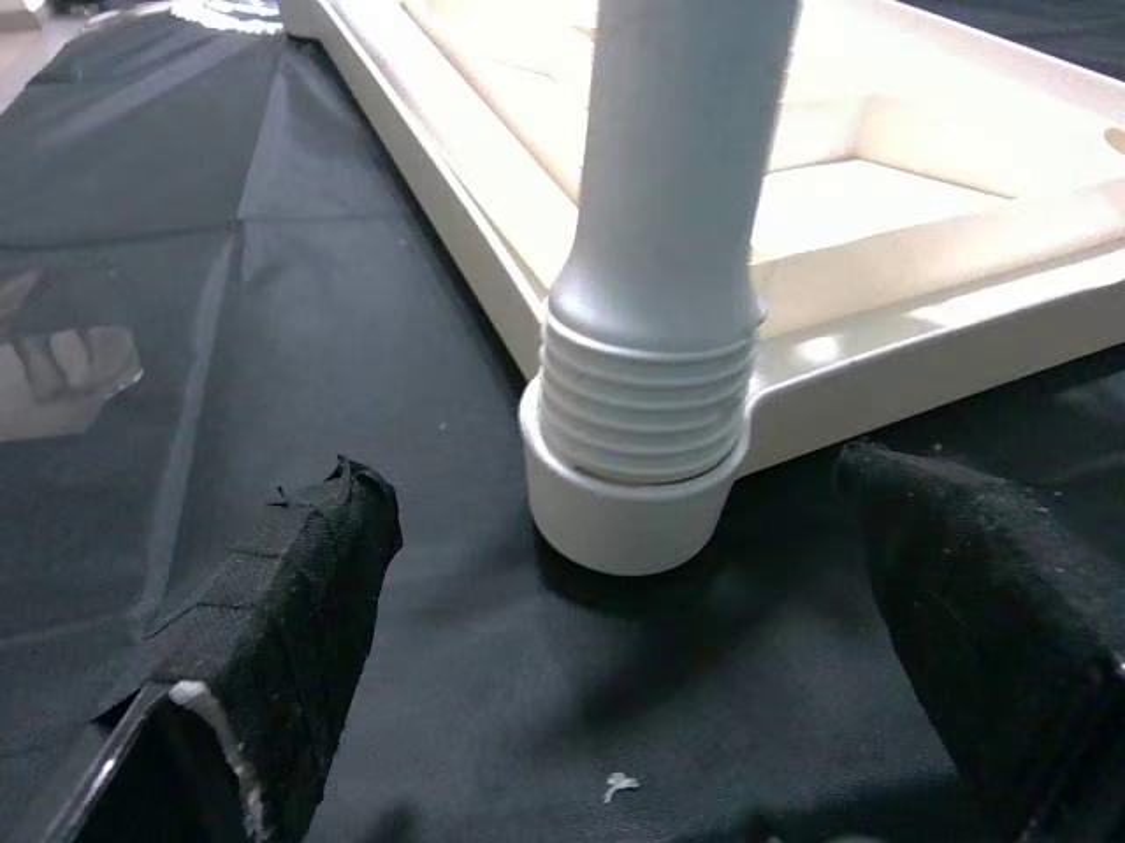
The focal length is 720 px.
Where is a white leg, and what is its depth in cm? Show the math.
Location: (635, 404)
Opposite edges: (562, 271), (751, 292)
Span in pixels = √((751 − 562)² + (292 − 271)²) = 190 px
Real span ≈ 3.2 cm
Depth = focal length × real span ÷ span in pixels = 720 × 3.2 ÷ 190 = 12.1 cm
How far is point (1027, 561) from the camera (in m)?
0.07
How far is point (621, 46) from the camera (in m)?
0.10
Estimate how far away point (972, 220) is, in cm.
18.5
